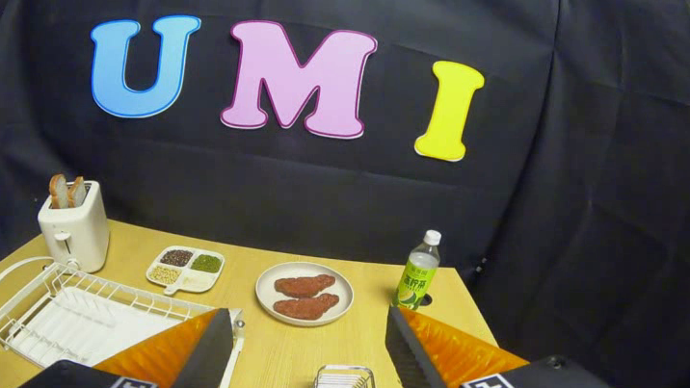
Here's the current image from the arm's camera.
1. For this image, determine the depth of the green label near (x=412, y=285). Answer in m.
I'd say 0.601 m.
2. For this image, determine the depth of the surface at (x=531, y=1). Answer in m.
I'd say 0.695 m.
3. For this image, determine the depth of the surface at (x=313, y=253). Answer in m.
I'd say 0.899 m.
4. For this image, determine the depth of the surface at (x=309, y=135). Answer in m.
I'd say 0.770 m.
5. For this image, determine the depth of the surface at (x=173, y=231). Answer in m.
I'd say 0.807 m.
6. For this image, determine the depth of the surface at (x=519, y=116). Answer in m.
I'd say 0.841 m.
